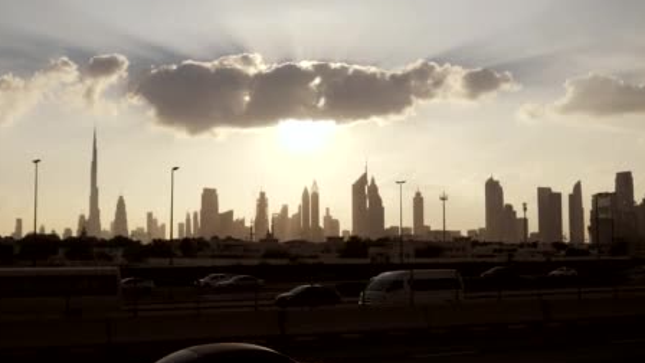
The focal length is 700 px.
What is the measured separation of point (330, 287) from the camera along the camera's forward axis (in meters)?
42.7

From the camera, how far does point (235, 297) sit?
164 feet

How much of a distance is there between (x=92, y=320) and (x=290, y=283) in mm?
41966

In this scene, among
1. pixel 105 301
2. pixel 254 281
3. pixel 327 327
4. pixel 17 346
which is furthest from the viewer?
pixel 254 281

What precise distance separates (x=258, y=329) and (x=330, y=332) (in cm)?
299

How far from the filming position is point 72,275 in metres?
34.2

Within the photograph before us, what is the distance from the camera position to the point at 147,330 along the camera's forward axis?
2316 centimetres

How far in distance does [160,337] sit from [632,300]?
24.0 m

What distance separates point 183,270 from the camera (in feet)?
215

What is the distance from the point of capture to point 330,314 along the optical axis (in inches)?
1059

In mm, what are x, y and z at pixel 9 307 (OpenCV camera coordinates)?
(-14656, 5911, 32349)

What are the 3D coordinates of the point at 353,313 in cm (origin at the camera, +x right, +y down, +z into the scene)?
(120, 515, 2759)

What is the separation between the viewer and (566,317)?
108ft

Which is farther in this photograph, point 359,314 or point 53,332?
point 359,314

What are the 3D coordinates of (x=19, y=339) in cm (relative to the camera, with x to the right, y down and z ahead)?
(-941, 490, 2147)

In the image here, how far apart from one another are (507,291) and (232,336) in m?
33.0

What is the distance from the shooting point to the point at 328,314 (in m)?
26.9

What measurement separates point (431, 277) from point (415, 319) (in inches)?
355

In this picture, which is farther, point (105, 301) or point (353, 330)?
point (105, 301)

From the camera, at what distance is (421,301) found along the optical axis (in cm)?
3663

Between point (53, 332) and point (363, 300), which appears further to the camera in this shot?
point (363, 300)

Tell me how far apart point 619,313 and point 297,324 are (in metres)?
17.6

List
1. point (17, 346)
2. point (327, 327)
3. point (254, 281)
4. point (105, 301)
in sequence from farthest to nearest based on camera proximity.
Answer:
point (254, 281), point (105, 301), point (327, 327), point (17, 346)
